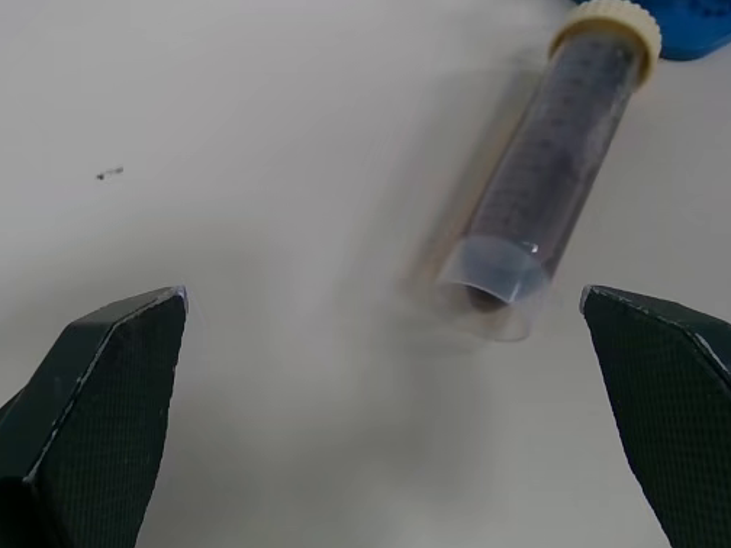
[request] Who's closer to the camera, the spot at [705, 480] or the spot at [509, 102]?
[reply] spot at [705, 480]
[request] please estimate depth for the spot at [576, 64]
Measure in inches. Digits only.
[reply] 7.4
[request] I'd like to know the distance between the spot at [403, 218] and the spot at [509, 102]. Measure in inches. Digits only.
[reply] 2.6
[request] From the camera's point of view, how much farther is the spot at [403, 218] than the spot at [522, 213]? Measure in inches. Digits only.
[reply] 1.1
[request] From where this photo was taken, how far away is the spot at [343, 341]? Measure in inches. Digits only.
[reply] 6.4
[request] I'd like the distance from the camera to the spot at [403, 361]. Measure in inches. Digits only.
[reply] 6.3
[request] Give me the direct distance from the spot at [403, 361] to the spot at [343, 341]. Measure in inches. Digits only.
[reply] 0.7
